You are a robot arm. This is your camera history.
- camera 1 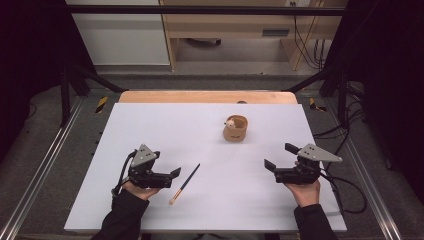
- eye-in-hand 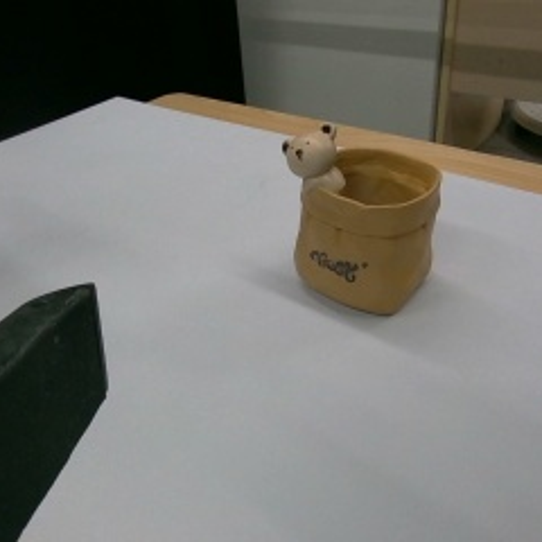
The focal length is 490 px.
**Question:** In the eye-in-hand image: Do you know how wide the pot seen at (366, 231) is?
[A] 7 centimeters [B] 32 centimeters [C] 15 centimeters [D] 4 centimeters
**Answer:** [A]

